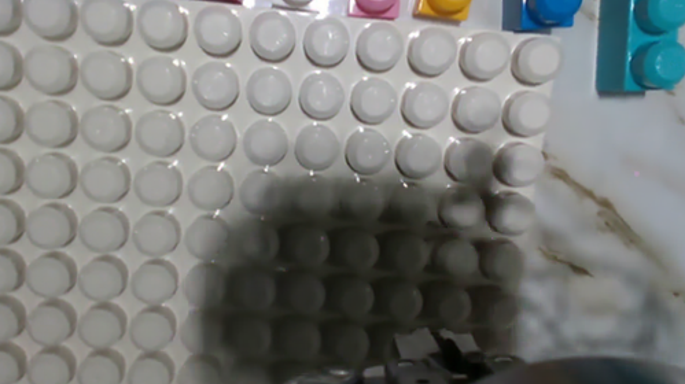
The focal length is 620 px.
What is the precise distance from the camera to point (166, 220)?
1.246 ft

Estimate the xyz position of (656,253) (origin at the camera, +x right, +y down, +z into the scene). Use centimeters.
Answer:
(22.0, 4.3, 44.3)

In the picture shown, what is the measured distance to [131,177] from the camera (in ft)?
1.239

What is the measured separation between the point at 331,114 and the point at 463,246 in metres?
0.119

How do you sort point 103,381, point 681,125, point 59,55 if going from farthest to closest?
point 681,125 > point 103,381 > point 59,55

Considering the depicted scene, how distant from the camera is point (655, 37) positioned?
37.5 centimetres

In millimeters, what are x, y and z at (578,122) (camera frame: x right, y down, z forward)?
(157, -46, 422)

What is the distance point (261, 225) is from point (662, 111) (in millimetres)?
277

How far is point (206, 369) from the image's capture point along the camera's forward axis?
39.7 centimetres

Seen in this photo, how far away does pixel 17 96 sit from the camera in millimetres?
364

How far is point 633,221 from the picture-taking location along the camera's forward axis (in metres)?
0.438

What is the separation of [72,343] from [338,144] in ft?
0.701

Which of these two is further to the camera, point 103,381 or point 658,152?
point 658,152

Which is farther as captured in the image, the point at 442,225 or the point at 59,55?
the point at 442,225

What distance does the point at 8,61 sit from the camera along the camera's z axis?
352mm

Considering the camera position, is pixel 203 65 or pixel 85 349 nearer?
pixel 203 65

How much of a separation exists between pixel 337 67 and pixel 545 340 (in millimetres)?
247

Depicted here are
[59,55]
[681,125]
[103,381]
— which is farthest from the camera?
[681,125]

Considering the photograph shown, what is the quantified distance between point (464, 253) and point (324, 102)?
0.132m

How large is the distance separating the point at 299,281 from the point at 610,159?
22.5 cm

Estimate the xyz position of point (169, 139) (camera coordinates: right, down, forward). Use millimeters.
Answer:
(-102, -31, 367)

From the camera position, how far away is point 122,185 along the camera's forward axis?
0.372 meters

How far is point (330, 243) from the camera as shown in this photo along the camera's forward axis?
0.395m
